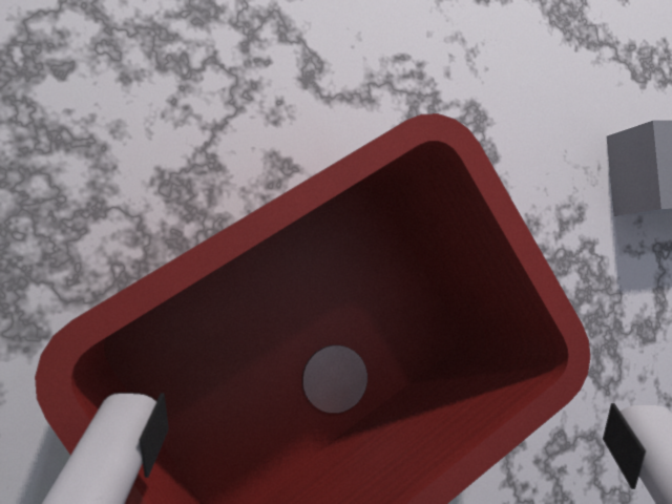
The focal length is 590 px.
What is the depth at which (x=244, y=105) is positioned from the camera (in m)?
0.204

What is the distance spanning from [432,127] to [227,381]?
106mm

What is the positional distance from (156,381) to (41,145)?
3.29 inches

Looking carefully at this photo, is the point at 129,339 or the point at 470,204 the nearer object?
the point at 470,204

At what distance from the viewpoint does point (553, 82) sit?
23.9cm

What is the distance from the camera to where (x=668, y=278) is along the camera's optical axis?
0.818ft

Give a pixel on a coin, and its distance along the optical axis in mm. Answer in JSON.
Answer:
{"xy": [334, 378], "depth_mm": 202}

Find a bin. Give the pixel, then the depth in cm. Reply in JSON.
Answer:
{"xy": [362, 286], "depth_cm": 20.9}

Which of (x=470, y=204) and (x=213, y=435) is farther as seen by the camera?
(x=213, y=435)

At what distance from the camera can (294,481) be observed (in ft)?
0.625

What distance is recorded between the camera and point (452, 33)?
0.227 metres

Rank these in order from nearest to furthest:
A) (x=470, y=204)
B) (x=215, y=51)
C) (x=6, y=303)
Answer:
(x=470, y=204) < (x=6, y=303) < (x=215, y=51)

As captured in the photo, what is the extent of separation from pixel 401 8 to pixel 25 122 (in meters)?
0.138

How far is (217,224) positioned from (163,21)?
7.1 centimetres

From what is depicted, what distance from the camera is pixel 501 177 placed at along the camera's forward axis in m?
0.230

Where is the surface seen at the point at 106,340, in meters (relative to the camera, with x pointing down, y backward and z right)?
(0.028, -0.185, -0.072)

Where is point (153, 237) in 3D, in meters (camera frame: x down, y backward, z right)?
(-0.005, -0.194, -0.060)

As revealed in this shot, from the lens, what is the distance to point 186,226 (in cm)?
19.7

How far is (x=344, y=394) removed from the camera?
20.3 cm
